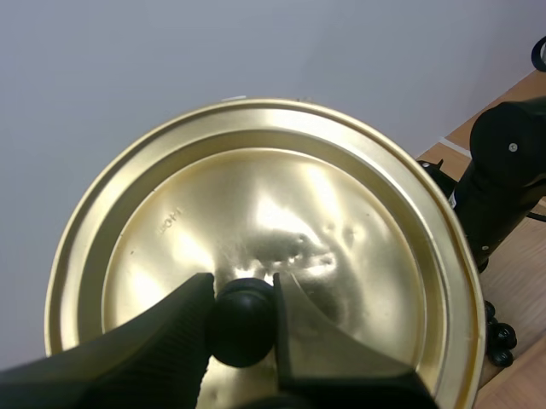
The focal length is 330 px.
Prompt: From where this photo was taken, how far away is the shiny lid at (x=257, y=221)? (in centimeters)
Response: 14.5 cm

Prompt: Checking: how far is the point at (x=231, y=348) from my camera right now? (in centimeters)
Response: 10.9 cm

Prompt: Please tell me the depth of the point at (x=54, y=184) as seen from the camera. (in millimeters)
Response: 307 mm

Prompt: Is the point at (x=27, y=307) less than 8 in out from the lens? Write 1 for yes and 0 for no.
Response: 0

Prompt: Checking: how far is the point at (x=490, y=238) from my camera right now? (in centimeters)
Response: 27.8 cm

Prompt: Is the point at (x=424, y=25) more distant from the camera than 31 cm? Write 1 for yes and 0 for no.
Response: 1

